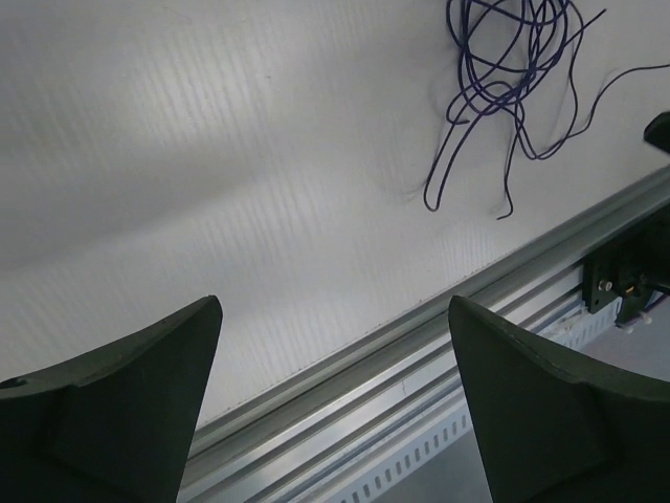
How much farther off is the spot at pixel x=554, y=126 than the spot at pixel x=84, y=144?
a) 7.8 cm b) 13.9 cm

b)

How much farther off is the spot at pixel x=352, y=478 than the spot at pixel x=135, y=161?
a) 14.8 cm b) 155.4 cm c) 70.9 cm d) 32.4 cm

a)

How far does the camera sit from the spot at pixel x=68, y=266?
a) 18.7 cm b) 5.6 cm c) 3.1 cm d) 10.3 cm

a)

